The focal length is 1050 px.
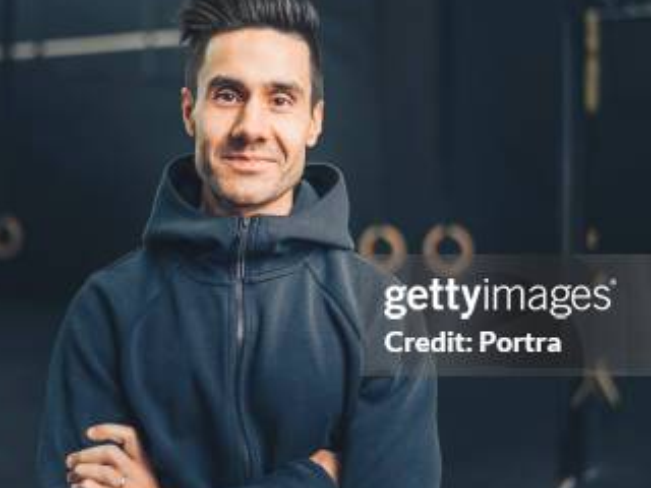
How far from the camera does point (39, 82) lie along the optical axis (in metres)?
8.28

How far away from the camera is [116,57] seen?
783 centimetres

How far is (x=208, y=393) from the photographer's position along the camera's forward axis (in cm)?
89

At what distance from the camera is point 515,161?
6.35 meters

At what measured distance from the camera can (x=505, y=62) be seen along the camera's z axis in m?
6.37

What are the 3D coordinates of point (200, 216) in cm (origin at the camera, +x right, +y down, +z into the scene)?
(-11, -2, 91)

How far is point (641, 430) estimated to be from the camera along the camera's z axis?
13.9ft

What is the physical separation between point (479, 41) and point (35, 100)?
12.4 ft

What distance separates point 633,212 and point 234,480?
5.46 m

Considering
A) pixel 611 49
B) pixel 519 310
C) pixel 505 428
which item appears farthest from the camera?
pixel 611 49

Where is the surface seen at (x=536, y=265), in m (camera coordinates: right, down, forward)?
(1.00, 0.10, 5.11)

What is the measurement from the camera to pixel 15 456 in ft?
12.2

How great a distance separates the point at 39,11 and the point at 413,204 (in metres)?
3.58

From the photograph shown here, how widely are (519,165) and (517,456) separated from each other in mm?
2811

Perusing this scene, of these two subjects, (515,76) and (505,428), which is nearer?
(505,428)

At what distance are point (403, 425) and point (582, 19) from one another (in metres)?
2.87

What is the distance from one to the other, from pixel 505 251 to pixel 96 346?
18.7 feet

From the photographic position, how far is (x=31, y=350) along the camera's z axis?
20.0 feet

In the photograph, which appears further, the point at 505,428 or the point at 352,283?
the point at 505,428

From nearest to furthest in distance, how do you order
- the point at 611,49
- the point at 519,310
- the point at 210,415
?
1. the point at 210,415
2. the point at 519,310
3. the point at 611,49

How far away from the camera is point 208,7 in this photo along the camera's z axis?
86 centimetres

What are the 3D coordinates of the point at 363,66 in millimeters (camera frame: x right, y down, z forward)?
(247, -1169, 6843)

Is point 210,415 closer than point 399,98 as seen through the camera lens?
Yes
